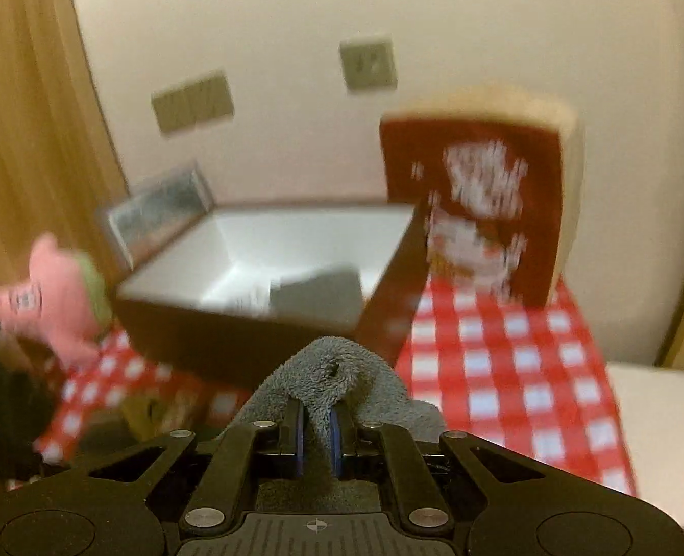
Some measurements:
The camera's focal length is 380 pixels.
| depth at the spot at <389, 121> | 432 millimetres |
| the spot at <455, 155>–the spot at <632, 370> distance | 677 millimetres |
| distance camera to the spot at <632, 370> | 658 millimetres |
